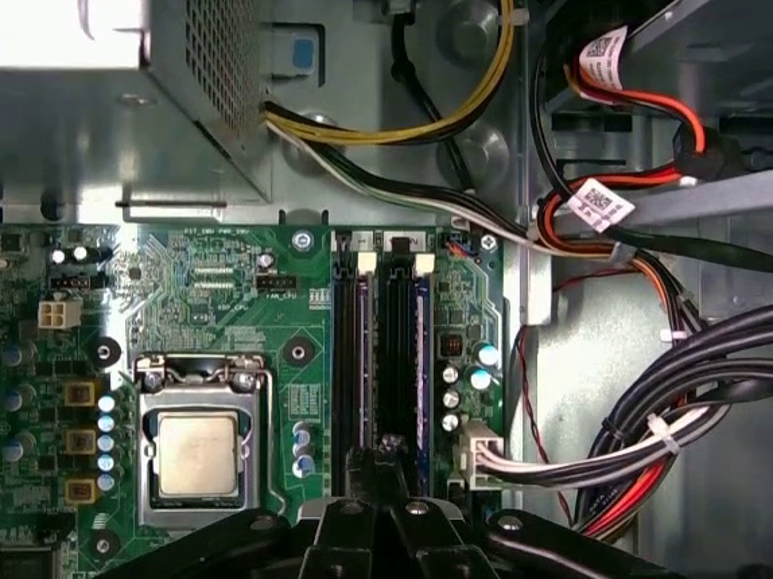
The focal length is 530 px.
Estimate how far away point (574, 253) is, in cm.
19.2
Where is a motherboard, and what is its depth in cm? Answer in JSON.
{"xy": [128, 384], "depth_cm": 20.7}
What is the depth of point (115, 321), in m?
0.207
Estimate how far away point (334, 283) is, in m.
0.204
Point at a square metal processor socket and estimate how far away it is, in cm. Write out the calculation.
Pixel: (197, 443)
Opposite edges: (197, 412), (197, 497)
Apparent size = 497 - 412 = 85 px
Real size: about 3.3 cm
Distance = focal length * real size / apparent size = 530 * 3.3 / 85 = 20.6 cm
